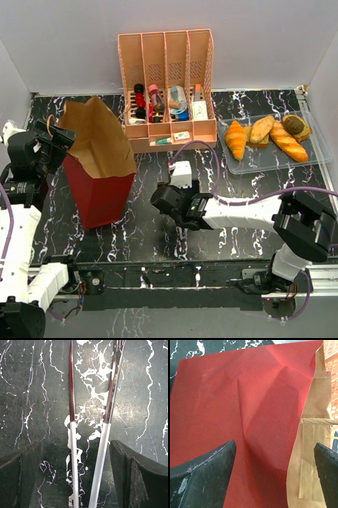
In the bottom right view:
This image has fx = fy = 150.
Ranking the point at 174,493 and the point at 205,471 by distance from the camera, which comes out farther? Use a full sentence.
In terms of distance to the camera, between the point at 174,493 and the point at 205,471 the larger belongs to the point at 205,471.

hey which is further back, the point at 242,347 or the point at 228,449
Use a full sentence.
For the point at 242,347 versus the point at 228,449, the deeper object is the point at 242,347.

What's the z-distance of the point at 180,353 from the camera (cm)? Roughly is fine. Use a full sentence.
The point at 180,353 has a depth from the camera of 35 cm.

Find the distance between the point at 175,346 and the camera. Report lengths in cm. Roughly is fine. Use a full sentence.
From the viewpoint of this photo, the point at 175,346 is 34 cm away.

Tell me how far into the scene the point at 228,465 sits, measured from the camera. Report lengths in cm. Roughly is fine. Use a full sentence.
The point at 228,465 lies at roughly 13 cm from the camera.

